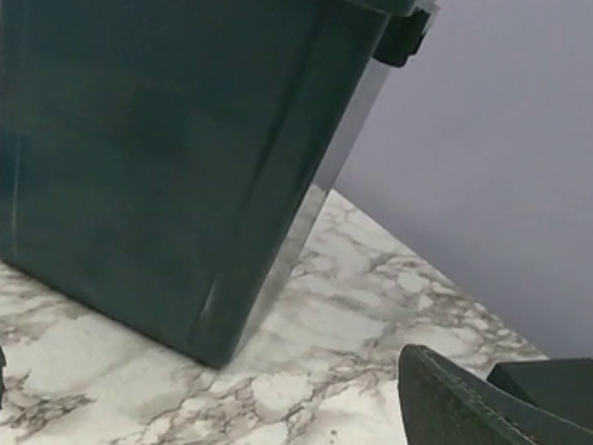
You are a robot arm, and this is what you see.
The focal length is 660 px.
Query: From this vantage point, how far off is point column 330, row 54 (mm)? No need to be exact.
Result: 439 mm
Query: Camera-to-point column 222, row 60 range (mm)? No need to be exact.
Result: 456 mm
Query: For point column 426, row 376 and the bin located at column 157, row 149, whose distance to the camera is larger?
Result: The bin located at column 157, row 149
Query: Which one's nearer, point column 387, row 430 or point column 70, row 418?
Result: Point column 70, row 418
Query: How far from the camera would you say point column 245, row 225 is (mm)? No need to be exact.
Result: 504 mm
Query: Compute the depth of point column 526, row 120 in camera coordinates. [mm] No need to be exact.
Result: 866 mm
